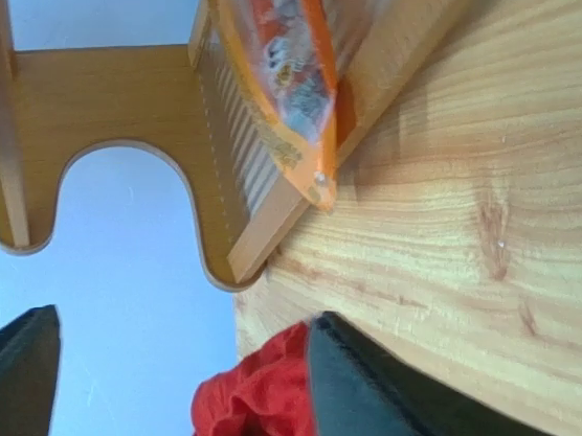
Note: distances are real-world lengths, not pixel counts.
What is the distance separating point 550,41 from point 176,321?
0.440 meters

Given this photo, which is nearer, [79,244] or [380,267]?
[380,267]

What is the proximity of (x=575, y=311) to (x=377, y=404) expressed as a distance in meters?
0.122

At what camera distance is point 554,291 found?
0.210m

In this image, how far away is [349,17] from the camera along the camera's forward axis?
1.029 feet

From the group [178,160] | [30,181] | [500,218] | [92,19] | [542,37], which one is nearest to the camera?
[542,37]

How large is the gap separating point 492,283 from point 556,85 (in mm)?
68

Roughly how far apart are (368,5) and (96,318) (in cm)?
37.4

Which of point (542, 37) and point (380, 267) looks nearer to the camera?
point (542, 37)

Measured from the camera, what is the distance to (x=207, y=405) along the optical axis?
0.428 m

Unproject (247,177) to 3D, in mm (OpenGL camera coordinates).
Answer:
(-30, 27, -449)

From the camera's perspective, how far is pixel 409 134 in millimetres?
277

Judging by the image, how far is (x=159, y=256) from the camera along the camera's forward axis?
0.577 metres

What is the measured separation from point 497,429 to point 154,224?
1.665ft

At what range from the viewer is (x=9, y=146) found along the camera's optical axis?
0.996ft

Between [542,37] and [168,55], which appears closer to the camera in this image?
[542,37]

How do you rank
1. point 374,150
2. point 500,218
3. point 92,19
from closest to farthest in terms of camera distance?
1. point 500,218
2. point 374,150
3. point 92,19

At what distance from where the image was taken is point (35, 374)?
0.421 ft

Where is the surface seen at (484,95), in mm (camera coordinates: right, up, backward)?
(61, 39, -233)

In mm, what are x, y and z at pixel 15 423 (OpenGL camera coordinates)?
(-49, -36, -112)

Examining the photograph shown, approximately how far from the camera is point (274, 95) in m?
0.285

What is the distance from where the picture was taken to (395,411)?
93 millimetres

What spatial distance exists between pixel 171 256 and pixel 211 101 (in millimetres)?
160
